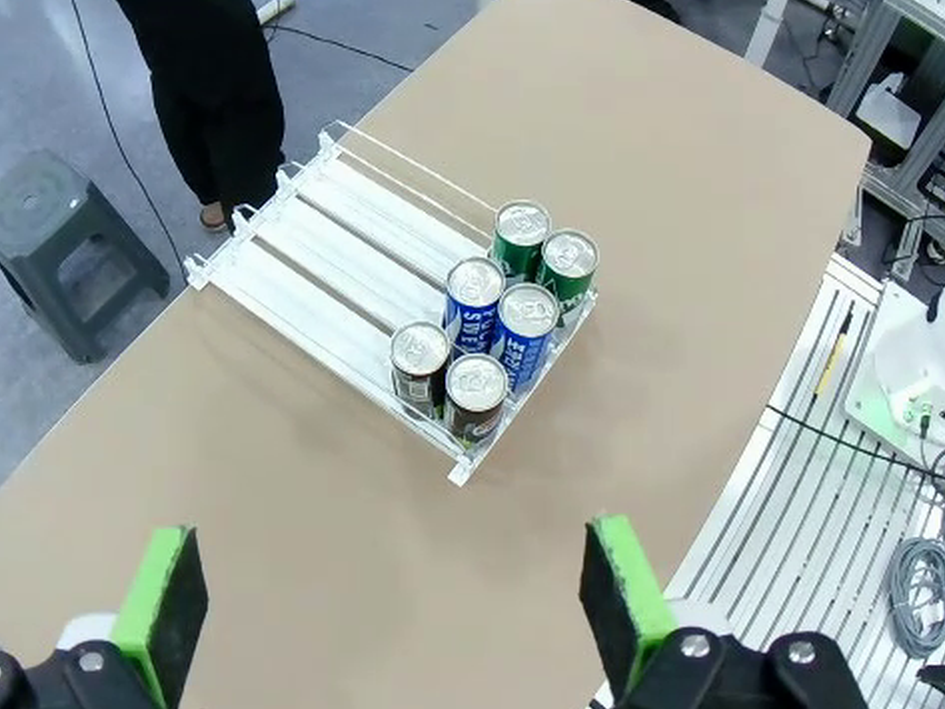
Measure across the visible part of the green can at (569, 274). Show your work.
Real span ≈ 4.9 cm
Edges: (539, 266), (592, 280)
Apparent span = √((592 - 539)² + (280 - 266)²) = 55 px
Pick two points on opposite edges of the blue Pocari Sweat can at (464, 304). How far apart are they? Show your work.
Real span ≈ 4.3 cm
Edges: (447, 303), (497, 307)
Apparent span = √((497 - 447)² + (307 - 303)²) = 50 px
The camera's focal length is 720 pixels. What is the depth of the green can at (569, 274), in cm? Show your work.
Distance from the camera = focal length · real span / apparent span = 720 · 4.9 / 55 = 64.1 cm
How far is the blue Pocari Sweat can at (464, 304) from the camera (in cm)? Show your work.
Distance from the camera = focal length · real span / apparent span = 720 · 4.3 / 50 = 61.9 cm
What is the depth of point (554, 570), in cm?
63.4
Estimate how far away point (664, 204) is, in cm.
82.1
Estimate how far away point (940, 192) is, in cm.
167.6
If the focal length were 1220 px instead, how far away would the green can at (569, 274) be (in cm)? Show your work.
Distance from the camera = focal length · real span / apparent span = 1220 · 4.9 / 55 = 108.7 cm
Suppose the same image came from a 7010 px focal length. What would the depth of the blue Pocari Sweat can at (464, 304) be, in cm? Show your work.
Distance from the camera = focal length · real span / apparent span = 7010 · 4.3 / 50 = 602.9 cm
